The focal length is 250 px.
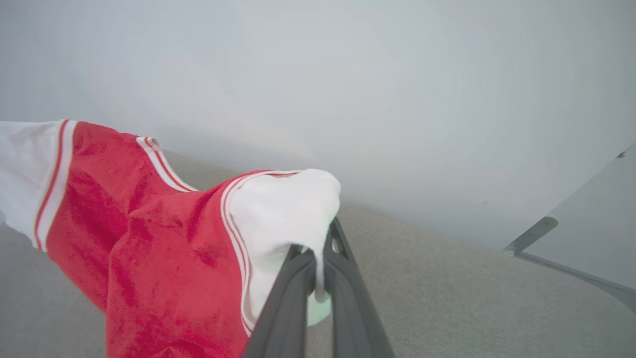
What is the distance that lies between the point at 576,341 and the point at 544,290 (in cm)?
6.4

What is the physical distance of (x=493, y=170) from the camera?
0.415 meters

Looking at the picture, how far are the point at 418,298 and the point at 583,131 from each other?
317mm

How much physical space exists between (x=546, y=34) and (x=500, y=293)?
0.310 metres

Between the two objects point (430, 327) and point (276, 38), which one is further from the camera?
point (276, 38)

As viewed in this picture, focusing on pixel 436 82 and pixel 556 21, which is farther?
pixel 436 82

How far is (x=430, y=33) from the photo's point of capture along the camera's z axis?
291 millimetres

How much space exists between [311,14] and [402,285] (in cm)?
37.1

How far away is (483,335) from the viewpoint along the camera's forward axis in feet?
0.913

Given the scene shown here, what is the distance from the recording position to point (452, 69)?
1.034 ft

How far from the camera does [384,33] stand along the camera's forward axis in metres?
0.309

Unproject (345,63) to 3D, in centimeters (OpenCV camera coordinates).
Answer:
(4.0, -16.8, 35.7)

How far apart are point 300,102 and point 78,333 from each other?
0.445 metres

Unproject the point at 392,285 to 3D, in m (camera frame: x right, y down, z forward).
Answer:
(0.095, 0.136, 0.313)

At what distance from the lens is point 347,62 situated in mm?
355

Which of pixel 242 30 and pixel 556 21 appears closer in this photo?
pixel 556 21

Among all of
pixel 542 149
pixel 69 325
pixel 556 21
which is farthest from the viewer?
pixel 542 149

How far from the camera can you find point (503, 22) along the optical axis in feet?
0.844

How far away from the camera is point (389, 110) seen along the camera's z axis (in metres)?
0.393

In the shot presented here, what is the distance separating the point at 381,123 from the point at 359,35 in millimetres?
143

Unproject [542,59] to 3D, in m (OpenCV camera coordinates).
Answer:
(0.259, -0.137, 0.271)

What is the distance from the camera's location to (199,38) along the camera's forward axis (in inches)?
15.51

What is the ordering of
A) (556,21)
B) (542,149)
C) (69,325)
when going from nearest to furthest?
(556,21) → (69,325) → (542,149)
